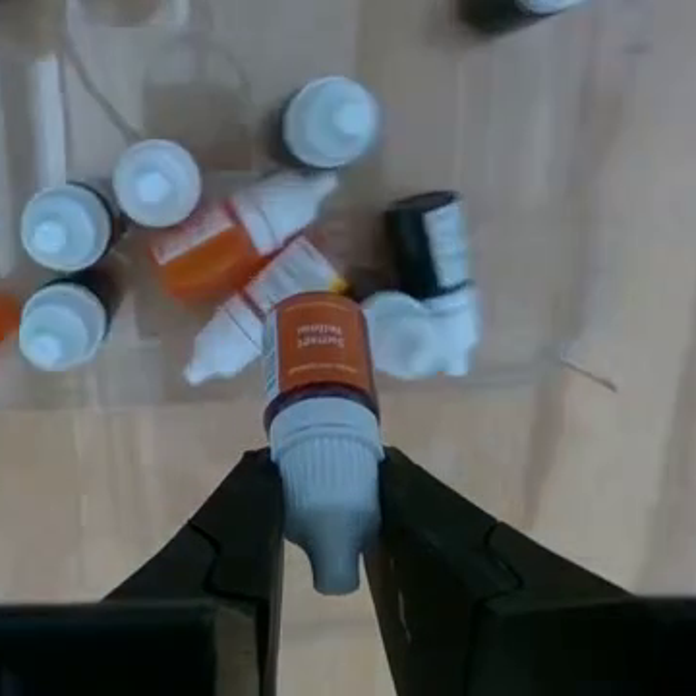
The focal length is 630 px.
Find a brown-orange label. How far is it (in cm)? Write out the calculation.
Pixel: (323, 368)
Edges: (268, 346), (368, 343)
Span in pixels = sqrt((368 - 268)^2 + (346 - 343)^2) = 100 px
True span: about 1.7 cm
Depth = focal length * true span / span in pixels = 630 * 1.7 / 100 = 10.7 cm
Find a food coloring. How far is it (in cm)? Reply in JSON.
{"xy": [111, 238], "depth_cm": 16.3}
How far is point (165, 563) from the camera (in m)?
0.07
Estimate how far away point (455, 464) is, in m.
0.20
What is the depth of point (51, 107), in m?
0.16
